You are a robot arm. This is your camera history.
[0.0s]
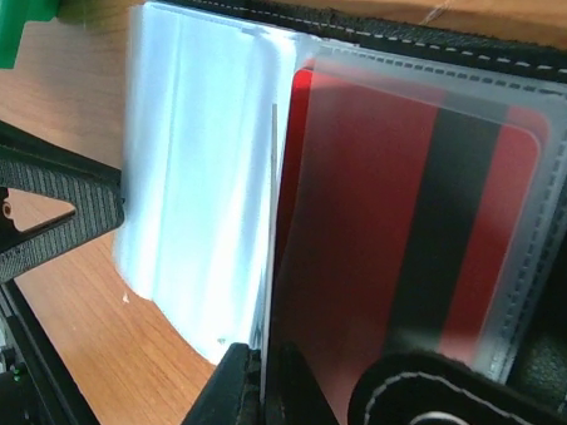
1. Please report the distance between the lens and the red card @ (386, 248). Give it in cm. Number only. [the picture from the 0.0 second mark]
9.0
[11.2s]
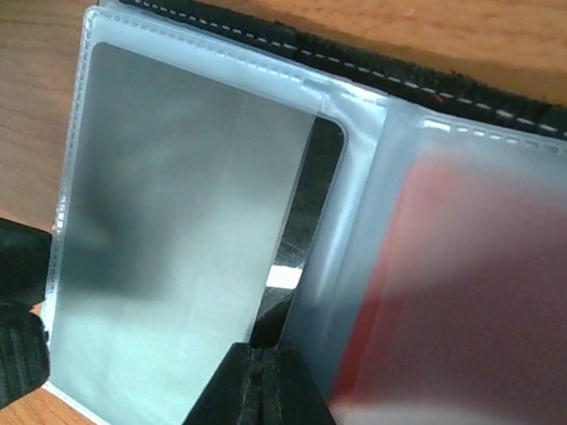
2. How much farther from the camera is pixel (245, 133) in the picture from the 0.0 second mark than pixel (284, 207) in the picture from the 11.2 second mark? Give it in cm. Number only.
3.2
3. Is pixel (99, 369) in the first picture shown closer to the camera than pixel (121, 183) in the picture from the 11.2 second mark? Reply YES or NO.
NO.
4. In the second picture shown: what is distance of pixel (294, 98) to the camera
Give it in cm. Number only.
8.4
